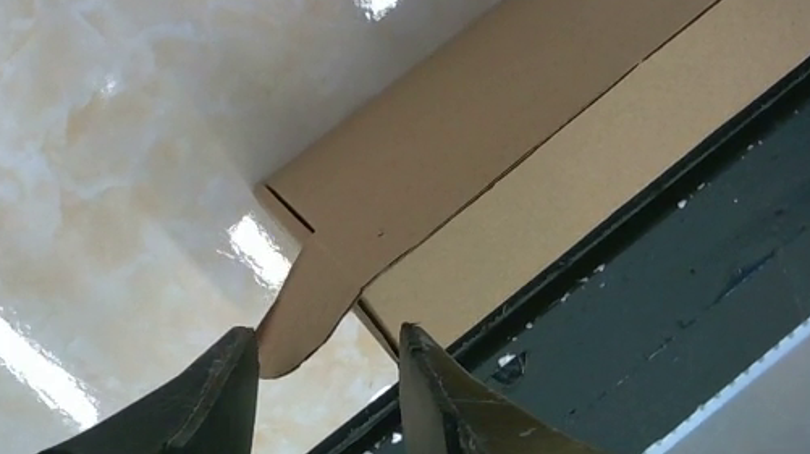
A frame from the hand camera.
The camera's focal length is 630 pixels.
Tell me how far the end effector's fingertips are from the box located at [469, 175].
=> 64 mm, roughly.
